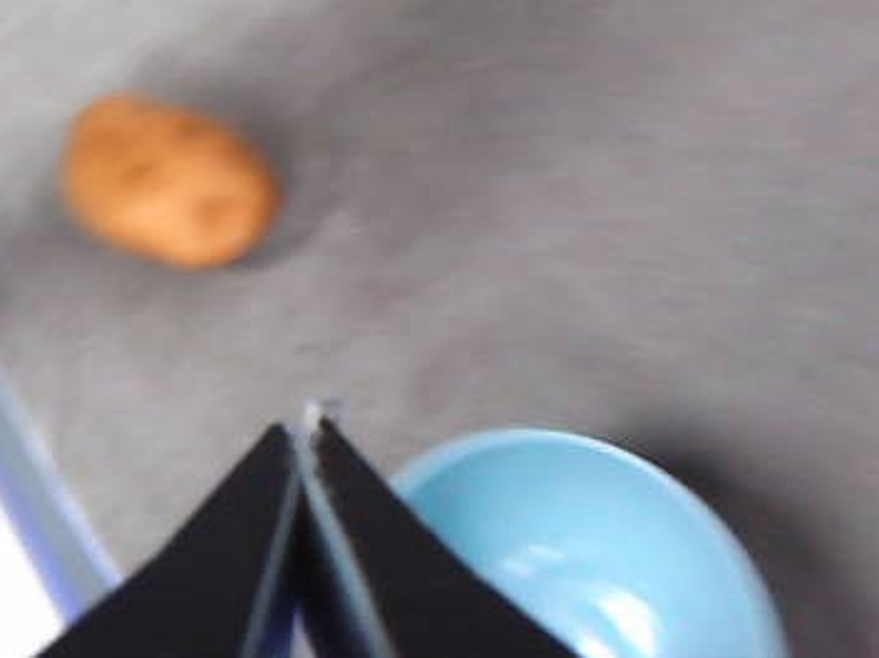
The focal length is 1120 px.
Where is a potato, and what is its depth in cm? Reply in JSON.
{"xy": [165, 177], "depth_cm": 42.2}
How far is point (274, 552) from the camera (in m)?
0.099
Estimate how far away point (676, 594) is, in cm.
33.0
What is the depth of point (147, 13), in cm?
53.3
